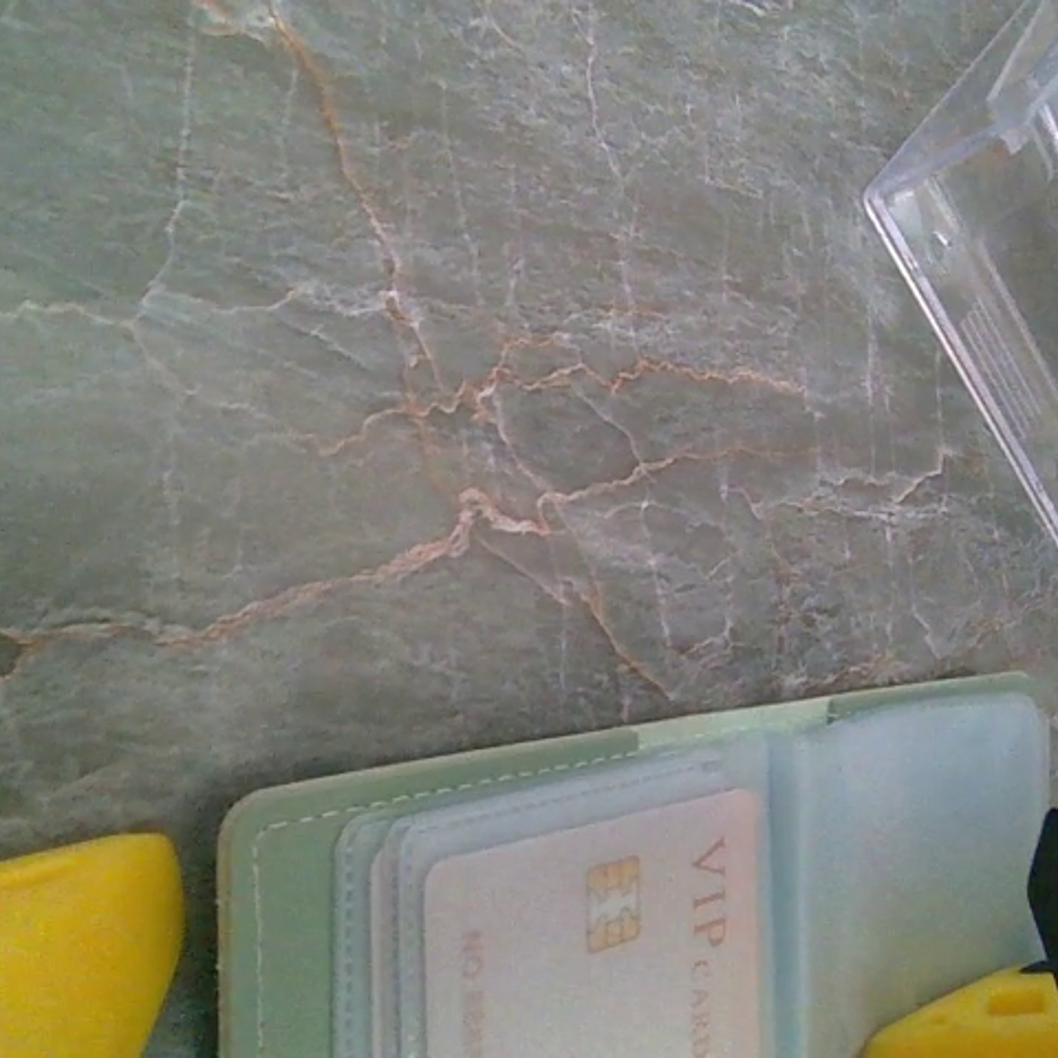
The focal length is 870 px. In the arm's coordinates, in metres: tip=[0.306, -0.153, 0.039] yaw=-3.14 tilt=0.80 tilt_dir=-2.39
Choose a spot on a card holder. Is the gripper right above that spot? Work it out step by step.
Card holder: at (296, 860)
Where the gripper would land: (508, 812)
Error right in the picture ≈ -0.026 m
Error up in the picture ≈ -0.001 m
Picture right, in the arm's axes = (cos(yaw), sin(yaw)) = (cos(-3.14), sin(-3.14)) = (-1.000, -0.002)
Picture up, in the arm's axes = (-sin(yaw), cos(yaw)) = (0.002, -1.000)
Move = error right × picture right + error up × picture up = -0.026 × (-1.000, -0.002) + (-0.001) × (0.002, -1.000) = (0.026, 0.001) m
Goal = tip + move = (0.306, -0.153) + (0.026, 0.001) = (0.332, -0.152) m
Distance to move = √(0.026² + 0.001²) = 0.026 m
Lined up (within 0.02 m)? 0.026 ≥ 0.02, so no
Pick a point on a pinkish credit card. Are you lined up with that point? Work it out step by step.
Pinkish credit card: at (605, 926)
Where the gripper would land: (508, 812)
Error right in the picture ≈ 0.015 m
Error up in the picture ≈ -0.017 m
Picture right, in the arm's axes = (cos(yaw), sin(yaw)) = (cos(-3.14), sin(-3.14)) = (-1.000, -0.002)
Picture up, in the arm's axes = (-sin(yaw), cos(yaw)) = (0.002, -1.000)
Move = error right × picture right + error up × picture up = 0.015 × (-1.000, -0.002) + (-0.017) × (0.002, -1.000) = (-0.015, 0.017) m
Goal = tip + move = (0.306, -0.153) + (-0.015, 0.017) = (0.291, -0.136) m
Distance to move = √((-0.015)² + 0.017²) = 0.023 m
Lined up (within 0.02 m)? 0.023 ≥ 0.02, so no
